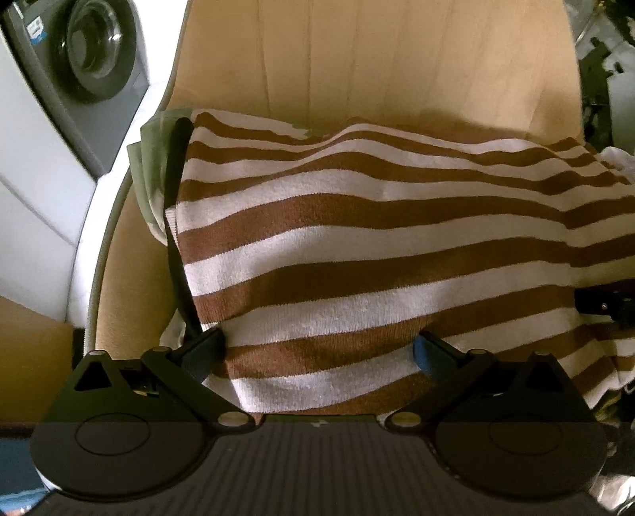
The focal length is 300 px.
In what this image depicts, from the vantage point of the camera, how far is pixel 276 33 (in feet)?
0.68

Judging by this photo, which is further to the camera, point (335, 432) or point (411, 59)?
point (411, 59)

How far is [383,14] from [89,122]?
34.12 inches

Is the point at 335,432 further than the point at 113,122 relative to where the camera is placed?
No

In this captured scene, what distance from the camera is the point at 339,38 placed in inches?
8.44

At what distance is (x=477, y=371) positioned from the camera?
7.7 cm

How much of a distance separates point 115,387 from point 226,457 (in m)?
0.04

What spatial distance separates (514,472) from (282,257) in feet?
0.39

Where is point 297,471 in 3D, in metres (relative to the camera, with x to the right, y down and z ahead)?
(-0.004, 0.039, 0.045)

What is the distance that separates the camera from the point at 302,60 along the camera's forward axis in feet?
0.74

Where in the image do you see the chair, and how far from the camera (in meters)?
[397, 59], 0.227 meters

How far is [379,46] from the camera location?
22.0cm

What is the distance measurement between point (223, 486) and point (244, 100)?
0.29 metres

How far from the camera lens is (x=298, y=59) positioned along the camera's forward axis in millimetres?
225

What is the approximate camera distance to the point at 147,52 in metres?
0.70

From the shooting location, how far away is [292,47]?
0.713 feet

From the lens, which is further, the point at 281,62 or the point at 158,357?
the point at 281,62

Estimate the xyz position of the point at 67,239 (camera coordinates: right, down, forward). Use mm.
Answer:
(-770, -67, 656)
